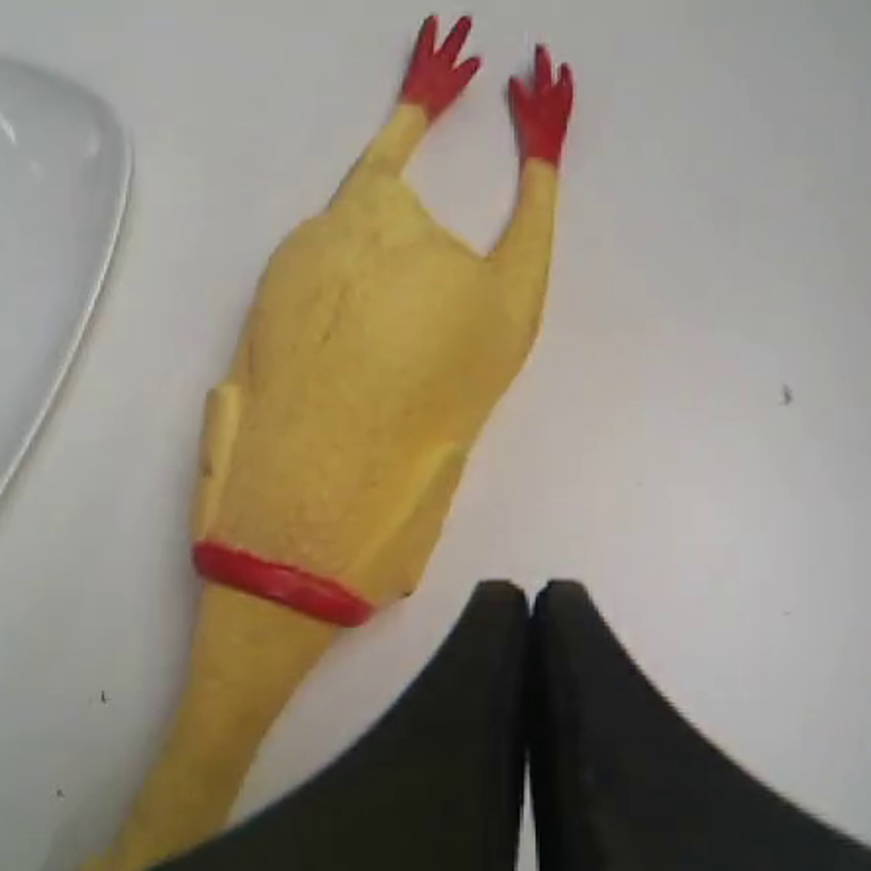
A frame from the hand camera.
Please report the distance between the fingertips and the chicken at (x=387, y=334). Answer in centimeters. 16.5 centimeters.
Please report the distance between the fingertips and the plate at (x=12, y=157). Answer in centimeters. 33.0 centimeters.
